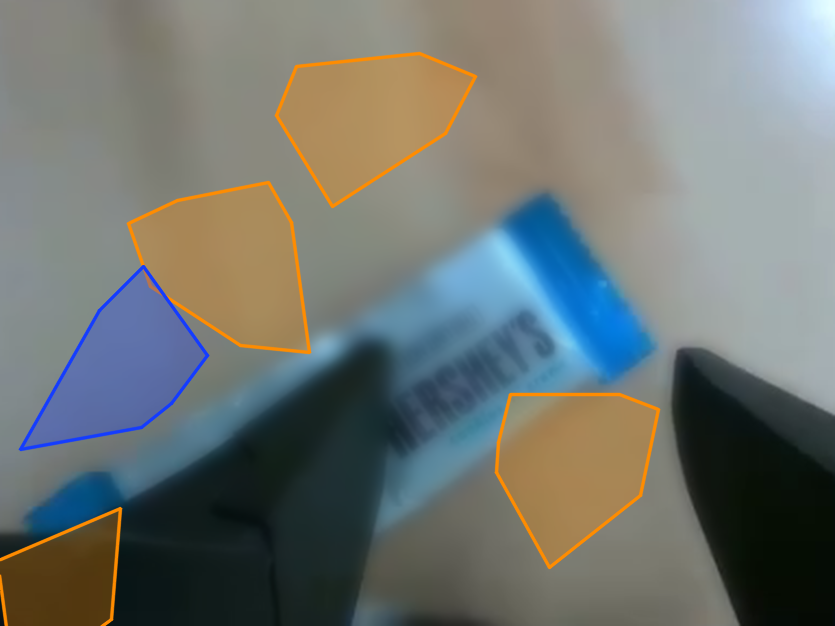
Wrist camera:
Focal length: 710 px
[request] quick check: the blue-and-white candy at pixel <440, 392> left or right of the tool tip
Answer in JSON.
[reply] {"value": "left"}
